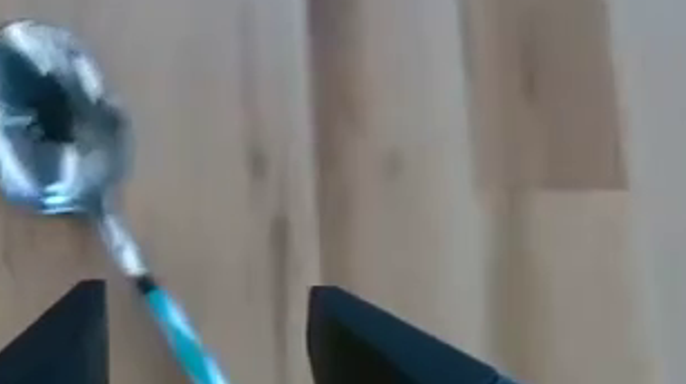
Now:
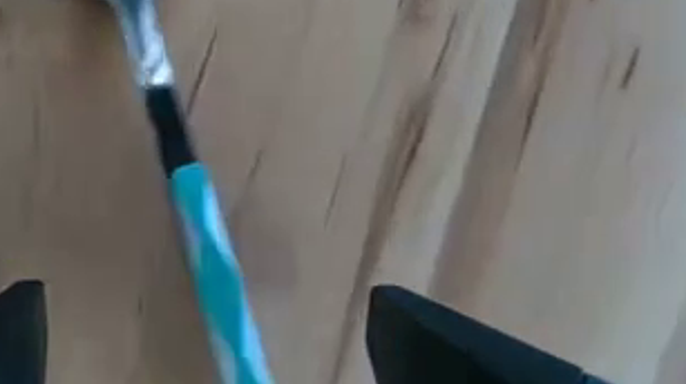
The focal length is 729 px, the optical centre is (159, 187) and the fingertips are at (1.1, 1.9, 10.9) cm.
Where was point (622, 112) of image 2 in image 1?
[401, 189]
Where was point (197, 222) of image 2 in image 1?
[167, 322]
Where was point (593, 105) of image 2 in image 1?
[382, 191]
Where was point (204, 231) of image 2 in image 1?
[173, 325]
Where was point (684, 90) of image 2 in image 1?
[431, 167]
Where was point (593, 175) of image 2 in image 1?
[397, 232]
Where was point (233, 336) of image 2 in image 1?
out of view
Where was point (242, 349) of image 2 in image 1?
out of view
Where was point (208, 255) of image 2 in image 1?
[179, 339]
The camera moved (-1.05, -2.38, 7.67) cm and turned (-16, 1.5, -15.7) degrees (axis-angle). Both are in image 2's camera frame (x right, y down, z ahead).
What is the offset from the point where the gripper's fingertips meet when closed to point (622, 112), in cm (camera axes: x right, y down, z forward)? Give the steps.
Match in image 1: (401, 189)
Lens distortion: small
Corrected for the turn = (401, 189) rotated by (16, -1.5, 15.7) degrees = (405, 49)
Parallax in x = 405 - 622 = -217 px
Pixels from centre = 405 - 159 = 246 px
Depth = (focal length × move right - pixels from centre × move ahead) / parallax = (729 × (-1.05) - 246 × 7.67) / (-217) = (-765.45 - 1886.82) / (-217) = -2652.27 / (-217) = 12.2 cm
Right of the camera = (x - centre x) × depth / focal length = (622 - 159) × 12.2 / 729 = 7.7 cm
Down from the camera = (y - centre y) × depth / focal length = (112 - 187) × 12.2 / 729 = -1.3 cm
From the fingertips = (right, down, depth) - fingertips = (7.7, -1.3, 12.2) - (1.1, 1.9, 10.9) = (6.6, -3.2, 1.3) cm
If I closed now, would that point be between the fingertips? no
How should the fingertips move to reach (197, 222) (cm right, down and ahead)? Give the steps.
Match in image 1: (167, 322)
Lens distortion: small
Corrected for the turn = (167, 322) rotated by (16, -1.5, 15.7) degrees = (139, 114)
Parallax in y = 114 - 222 = -108 px
Pixels from centre = 114 - 187 = -73 px
Depth = (focal length × move down - pixels from centre × move ahead) / parallax = (729 × (-2.38) - (-73) × 7.67) / (-108) = (-1735.02 - (-559.91)) / (-108) = -1175.11 / (-108) = 10.9 cm
Right of the camera = (x - centre x) × depth / focal length = (197 - 159) × 10.9 / 729 = 0.6 cm
Down from the camera = (y - centre y) × depth / focal length = (222 - 187) × 10.9 / 729 = 0.5 cm
From the fingertips = (right, down, depth) - fingertips = (0.6, 0.5, 10.9) - (1.1, 1.9, 10.9) = (-0.5, -1.4, 0.0) cm
If I closed now, would that point be between the fingertips? maybe
